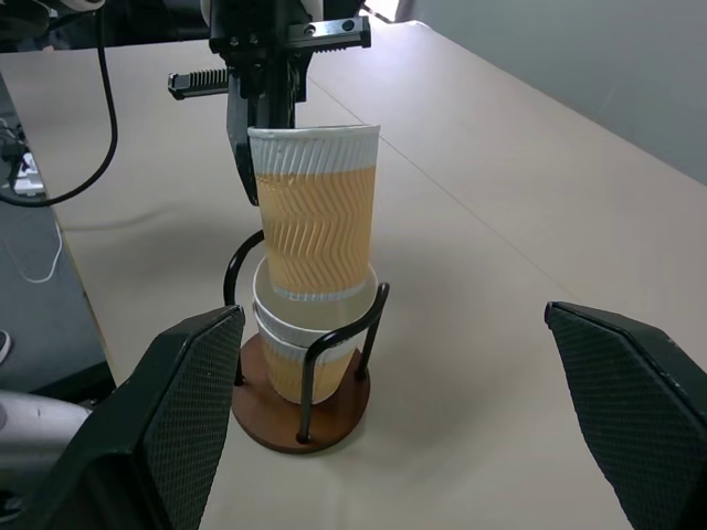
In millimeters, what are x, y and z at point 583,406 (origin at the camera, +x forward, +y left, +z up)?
(88, -48, -29)

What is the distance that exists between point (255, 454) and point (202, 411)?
233 mm

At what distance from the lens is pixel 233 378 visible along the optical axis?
96 mm

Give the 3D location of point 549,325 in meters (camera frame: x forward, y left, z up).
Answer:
(0.103, -0.048, -0.014)

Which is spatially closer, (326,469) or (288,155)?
(288,155)

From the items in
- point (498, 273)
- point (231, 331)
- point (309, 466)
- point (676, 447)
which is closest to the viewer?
point (676, 447)

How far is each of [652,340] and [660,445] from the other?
18 millimetres

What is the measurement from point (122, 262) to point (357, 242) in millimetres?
263

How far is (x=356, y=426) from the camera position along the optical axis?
0.31 metres

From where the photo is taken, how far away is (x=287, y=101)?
0.23 meters

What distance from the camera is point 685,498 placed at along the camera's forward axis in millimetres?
62

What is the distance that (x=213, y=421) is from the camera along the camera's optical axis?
8.2 centimetres

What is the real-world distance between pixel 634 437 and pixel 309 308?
0.17 m

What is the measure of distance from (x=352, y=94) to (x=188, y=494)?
0.69m

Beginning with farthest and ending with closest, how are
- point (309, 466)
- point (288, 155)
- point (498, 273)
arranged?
1. point (498, 273)
2. point (309, 466)
3. point (288, 155)

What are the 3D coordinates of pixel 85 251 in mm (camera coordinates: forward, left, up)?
(388, 235, 12)

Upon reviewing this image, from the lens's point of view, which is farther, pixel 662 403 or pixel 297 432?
pixel 297 432

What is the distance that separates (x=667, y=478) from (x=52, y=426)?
602 mm

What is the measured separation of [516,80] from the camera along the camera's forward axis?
828 mm

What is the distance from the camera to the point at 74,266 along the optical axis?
37.7cm

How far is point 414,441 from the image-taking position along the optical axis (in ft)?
0.99

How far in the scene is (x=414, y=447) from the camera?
0.30 m

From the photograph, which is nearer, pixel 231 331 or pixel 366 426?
pixel 231 331
